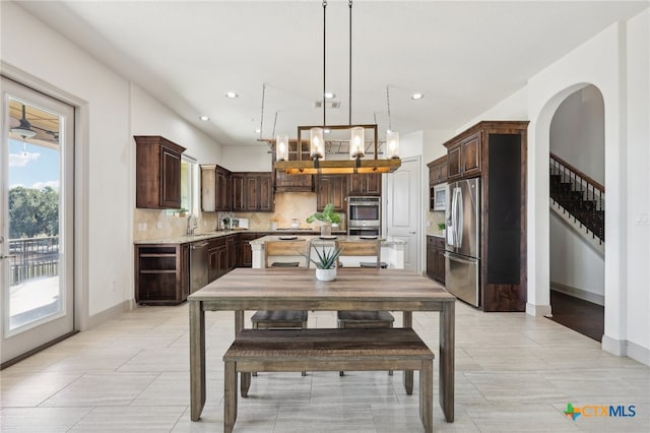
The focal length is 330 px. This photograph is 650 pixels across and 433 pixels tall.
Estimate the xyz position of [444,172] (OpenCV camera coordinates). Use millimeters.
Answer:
(2100, -778, 5883)

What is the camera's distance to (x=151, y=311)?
435cm

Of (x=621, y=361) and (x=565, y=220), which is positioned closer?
(x=621, y=361)

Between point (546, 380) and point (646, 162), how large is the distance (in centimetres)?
200

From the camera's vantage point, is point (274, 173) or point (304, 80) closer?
point (304, 80)

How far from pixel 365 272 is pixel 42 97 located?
3389mm

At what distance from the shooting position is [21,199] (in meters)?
2.93

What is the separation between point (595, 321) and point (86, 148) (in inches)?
239

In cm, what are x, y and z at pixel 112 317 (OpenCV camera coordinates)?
(-256, 122, 403)

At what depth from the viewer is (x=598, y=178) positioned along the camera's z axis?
532 cm

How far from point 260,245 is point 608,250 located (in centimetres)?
382

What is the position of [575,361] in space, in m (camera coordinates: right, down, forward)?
(2.12, 1.23, 2.84)

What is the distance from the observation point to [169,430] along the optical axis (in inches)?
75.4

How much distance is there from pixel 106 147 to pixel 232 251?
11.7ft

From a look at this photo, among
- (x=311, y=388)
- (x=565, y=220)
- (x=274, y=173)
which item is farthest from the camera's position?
(x=274, y=173)

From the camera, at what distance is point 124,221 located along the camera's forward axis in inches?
169

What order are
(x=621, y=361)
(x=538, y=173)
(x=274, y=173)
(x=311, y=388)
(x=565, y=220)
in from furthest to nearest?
(x=274, y=173), (x=565, y=220), (x=538, y=173), (x=621, y=361), (x=311, y=388)

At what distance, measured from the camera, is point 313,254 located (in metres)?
4.08

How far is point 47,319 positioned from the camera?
320 centimetres

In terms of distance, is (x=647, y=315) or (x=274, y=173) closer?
(x=647, y=315)

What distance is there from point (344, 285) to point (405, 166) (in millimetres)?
5379

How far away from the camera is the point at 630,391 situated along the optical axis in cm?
235

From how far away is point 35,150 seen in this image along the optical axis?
308cm
